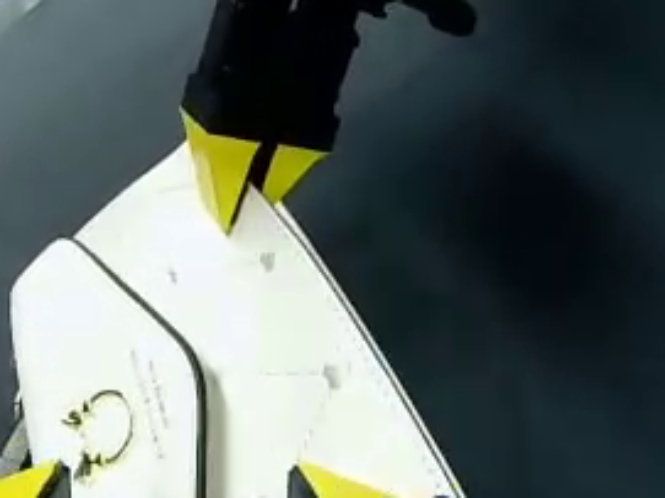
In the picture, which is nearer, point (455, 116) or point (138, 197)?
point (138, 197)

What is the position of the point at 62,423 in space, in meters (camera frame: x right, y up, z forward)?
(-0.093, -0.062, 0.157)

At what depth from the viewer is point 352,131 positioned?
0.891ft

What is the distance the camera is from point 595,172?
0.219 m

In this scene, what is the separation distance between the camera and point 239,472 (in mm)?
135

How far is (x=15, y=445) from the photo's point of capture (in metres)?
0.217

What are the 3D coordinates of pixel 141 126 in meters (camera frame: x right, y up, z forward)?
(-0.127, 0.086, 0.332)

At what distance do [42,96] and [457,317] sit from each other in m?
0.411

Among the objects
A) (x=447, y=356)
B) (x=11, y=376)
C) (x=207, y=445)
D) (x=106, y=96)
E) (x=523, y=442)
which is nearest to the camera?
(x=207, y=445)

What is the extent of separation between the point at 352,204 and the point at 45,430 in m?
0.166

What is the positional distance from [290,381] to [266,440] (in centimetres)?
1.8

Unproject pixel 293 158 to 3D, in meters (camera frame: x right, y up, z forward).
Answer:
(-0.013, 0.032, 0.180)

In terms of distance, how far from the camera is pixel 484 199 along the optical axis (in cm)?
22.8

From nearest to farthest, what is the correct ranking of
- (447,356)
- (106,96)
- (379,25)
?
(447,356)
(379,25)
(106,96)

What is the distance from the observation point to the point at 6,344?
0.262 m

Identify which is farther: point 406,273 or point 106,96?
point 106,96

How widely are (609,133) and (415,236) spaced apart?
11.6 centimetres

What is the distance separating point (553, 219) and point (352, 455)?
14.2cm

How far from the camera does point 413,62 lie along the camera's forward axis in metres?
0.287

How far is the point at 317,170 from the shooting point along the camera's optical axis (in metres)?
0.264

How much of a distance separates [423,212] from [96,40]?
0.378 m

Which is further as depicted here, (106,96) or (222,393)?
(106,96)

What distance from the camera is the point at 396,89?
0.915 ft
